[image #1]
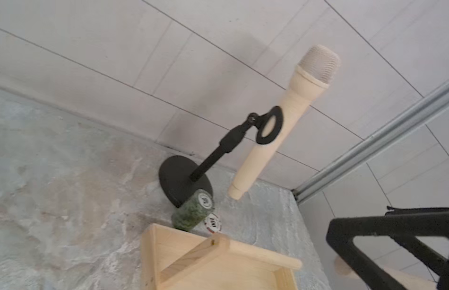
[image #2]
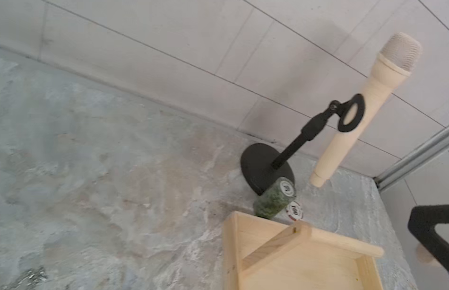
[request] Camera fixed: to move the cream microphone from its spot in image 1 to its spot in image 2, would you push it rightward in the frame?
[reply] yes
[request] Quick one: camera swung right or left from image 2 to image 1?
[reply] right
